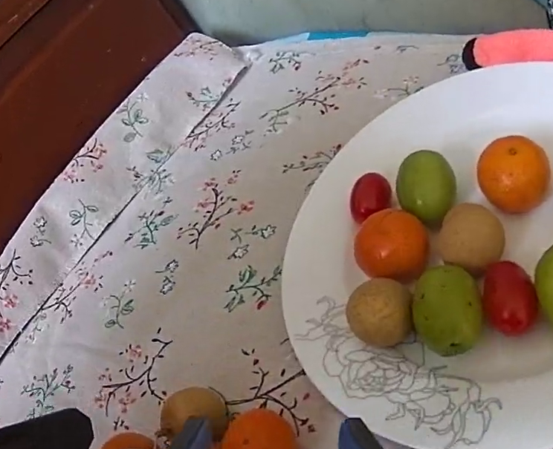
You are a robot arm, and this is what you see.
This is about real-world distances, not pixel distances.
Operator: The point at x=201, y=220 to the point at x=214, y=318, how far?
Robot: Approximately 8.3 centimeters.
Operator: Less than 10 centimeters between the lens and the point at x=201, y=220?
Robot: No.
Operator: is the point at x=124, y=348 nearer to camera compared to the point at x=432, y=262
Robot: No.
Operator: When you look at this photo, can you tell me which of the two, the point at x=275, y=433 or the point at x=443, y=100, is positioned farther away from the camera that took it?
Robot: The point at x=443, y=100.
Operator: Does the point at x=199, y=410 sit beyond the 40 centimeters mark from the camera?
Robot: No.
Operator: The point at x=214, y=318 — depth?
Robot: Approximately 28.8 centimeters.
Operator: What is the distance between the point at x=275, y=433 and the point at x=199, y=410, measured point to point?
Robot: Approximately 4.2 centimeters.
